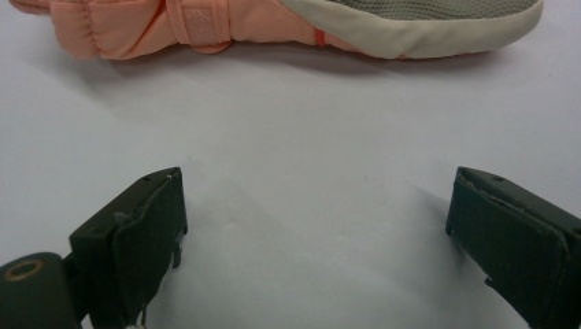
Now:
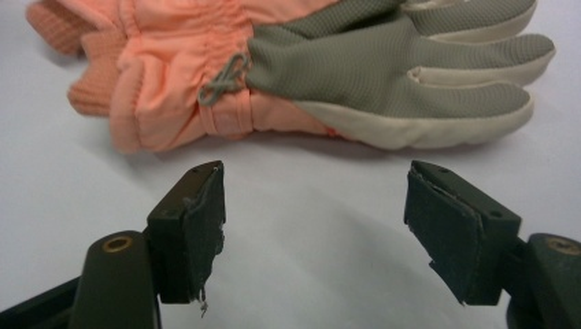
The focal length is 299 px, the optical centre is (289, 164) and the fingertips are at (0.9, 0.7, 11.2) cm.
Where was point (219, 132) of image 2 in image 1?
[192, 40]
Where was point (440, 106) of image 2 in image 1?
[442, 4]
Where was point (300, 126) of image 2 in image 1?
[285, 32]
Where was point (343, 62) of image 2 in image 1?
out of view
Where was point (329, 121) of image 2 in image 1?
[318, 20]
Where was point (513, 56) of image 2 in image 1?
out of view
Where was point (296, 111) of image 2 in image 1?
[280, 8]
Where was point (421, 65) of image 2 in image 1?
out of view
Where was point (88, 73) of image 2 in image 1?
out of view
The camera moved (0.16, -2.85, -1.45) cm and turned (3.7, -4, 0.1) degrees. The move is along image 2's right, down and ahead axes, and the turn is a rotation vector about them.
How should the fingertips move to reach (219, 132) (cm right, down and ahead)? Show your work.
Same point in image 1: (192, 40)
Lens distortion: small
Corrected for the turn = (192, 40) rotated by (-3.7, 4, -0.1) degrees = (216, 64)
Shift in y = 64 - 132 = -68 px
Pixels from centre = 64 - 164 = -100 px
Depth = (focal length · move down - pixels from centre · move ahead) / shift = (299 · (-2.85) - (-100) · (-1.45)) / (-68) = (-852.15 - 145) / (-68) = -997.15 / (-68) = 14.7 cm
Right of the camera = (x - centre x) · depth / focal length = (219 - 289) · 14.7 / 299 = -3.4 cm
Down from the camera = (y - centre y) · depth / focal length = (132 - 164) · 14.7 / 299 = -1.6 cm
From the fingertips = (right, down, depth) - fingertips = (-3.4, -1.6, 14.7) - (0.9, 0.7, 11.2) = (-4.3, -2.3, 3.5) cm
Between the fingers? no
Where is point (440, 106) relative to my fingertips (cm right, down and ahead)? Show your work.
Same point in image 1: (442, 4)
Lens distortion: small
Corrected for the turn = (442, 4) rotated by (-3.7, 4, -0.1) degrees = (464, 22)
Shift in y = 22 - 106 = -84 px
Pixels from centre = 22 - 164 = -142 px
Depth = (focal length · move down - pixels from centre · move ahead) / shift = (299 · (-2.85) - (-142) · (-1.45)) / (-84) = (-852.15 - 205.9) / (-84) = -1058.05 / (-84) = 12.6 cm
Right of the camera = (x - centre x) · depth / focal length = (440 - 289) · 12.6 / 299 = 6.4 cm
Down from the camera = (y - centre y) · depth / focal length = (106 - 164) · 12.6 / 299 = -2.4 cm
From the fingertips = (right, down, depth) - fingertips = (6.4, -2.4, 12.6) - (0.9, 0.7, 11.2) = (5.5, -3.1, 1.4) cm
Between the fingers? no
